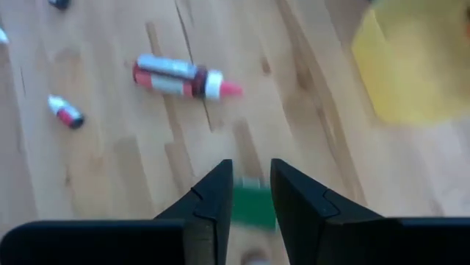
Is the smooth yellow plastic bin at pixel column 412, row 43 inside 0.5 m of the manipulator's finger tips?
Yes.
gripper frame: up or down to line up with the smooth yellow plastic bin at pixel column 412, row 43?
Up.
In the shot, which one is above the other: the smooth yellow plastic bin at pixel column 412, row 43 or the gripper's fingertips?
The smooth yellow plastic bin at pixel column 412, row 43.
